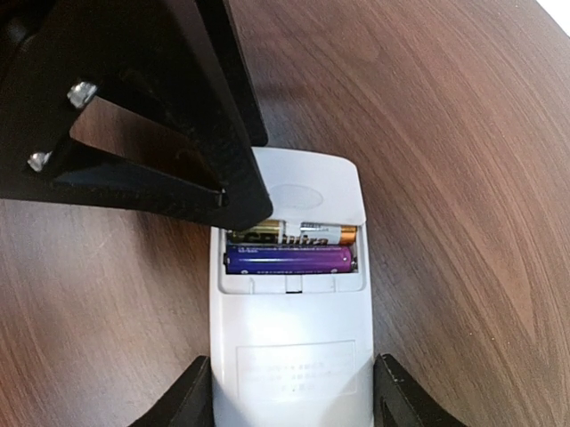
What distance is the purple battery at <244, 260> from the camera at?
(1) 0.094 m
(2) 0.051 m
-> 1
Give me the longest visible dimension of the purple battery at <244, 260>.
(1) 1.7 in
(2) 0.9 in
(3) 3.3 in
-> 1
